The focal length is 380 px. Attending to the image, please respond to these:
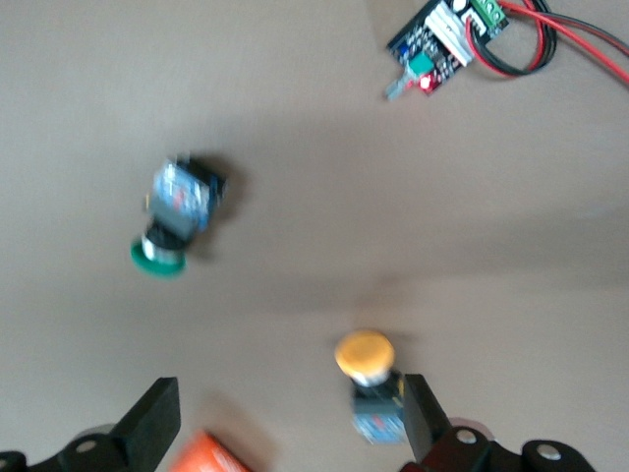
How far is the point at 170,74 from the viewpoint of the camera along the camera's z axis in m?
0.235

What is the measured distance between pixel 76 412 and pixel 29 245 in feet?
0.642

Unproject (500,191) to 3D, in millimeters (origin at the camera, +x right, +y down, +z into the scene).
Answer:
(105, -28, 218)

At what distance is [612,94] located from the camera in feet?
0.618

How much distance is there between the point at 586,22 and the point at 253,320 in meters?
0.270

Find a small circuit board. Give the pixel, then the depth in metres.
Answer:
[447, 44], 0.189 metres

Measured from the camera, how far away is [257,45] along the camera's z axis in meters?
0.217

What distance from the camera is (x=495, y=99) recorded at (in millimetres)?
201

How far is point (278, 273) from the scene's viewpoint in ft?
0.902

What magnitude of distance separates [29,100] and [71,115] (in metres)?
0.033

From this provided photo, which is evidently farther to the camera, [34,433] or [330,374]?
[34,433]

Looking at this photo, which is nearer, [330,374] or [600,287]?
[600,287]

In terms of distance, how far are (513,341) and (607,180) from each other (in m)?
0.115

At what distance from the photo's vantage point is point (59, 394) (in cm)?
39.4

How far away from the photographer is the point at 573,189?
20.9cm

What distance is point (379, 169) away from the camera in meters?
0.229

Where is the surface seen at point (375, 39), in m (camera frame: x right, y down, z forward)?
(0.031, -0.107, 0.203)

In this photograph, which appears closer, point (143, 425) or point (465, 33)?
point (143, 425)
